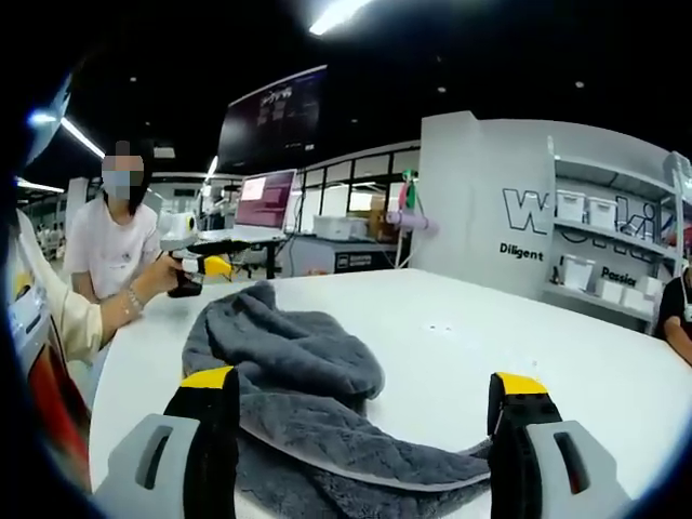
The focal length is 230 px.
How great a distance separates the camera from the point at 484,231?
2.368 m

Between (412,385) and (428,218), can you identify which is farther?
(428,218)

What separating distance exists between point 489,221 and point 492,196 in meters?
0.305

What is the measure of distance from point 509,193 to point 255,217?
8.480 feet

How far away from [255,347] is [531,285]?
269.4 cm

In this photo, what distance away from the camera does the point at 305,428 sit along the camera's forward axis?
0.128 m

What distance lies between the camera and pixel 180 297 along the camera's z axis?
1.410 ft

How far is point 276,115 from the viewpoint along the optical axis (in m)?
0.670

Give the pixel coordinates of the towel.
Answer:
[287,358]

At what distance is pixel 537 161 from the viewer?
178.9cm

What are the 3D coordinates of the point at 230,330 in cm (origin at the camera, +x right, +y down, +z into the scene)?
(-18.4, 8.6, 28.3)

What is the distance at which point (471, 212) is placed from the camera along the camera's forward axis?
243.9 cm

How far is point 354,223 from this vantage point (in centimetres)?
267.7

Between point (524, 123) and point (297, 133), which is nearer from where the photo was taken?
point (297, 133)

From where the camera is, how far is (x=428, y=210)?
2756 millimetres

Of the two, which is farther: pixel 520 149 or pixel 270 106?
pixel 520 149

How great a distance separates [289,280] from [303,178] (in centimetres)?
629.2

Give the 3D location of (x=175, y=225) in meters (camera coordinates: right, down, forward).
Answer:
(-0.329, -0.080, 0.307)

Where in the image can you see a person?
(107,254)
